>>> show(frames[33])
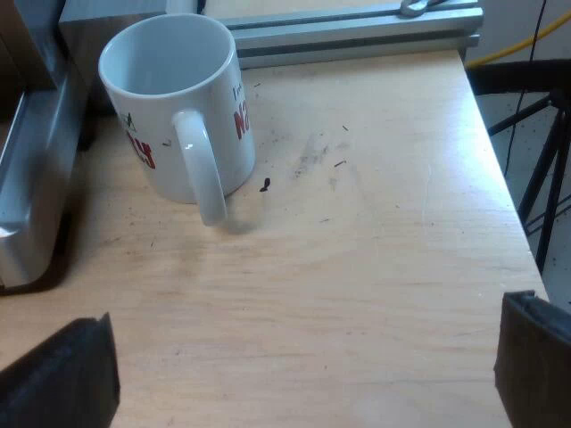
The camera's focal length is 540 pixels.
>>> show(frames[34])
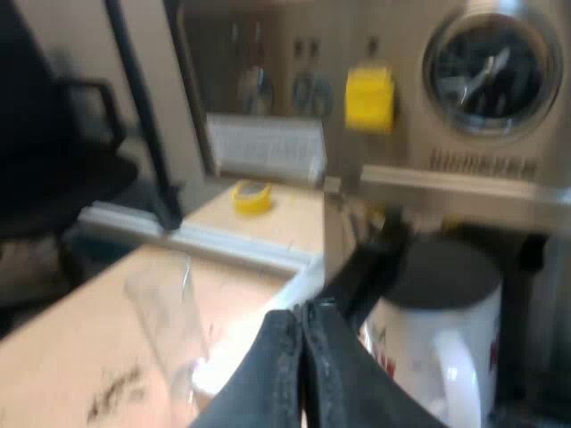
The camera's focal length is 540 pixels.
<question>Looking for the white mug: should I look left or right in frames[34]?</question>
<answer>right</answer>
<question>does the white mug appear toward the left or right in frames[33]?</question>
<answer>left</answer>
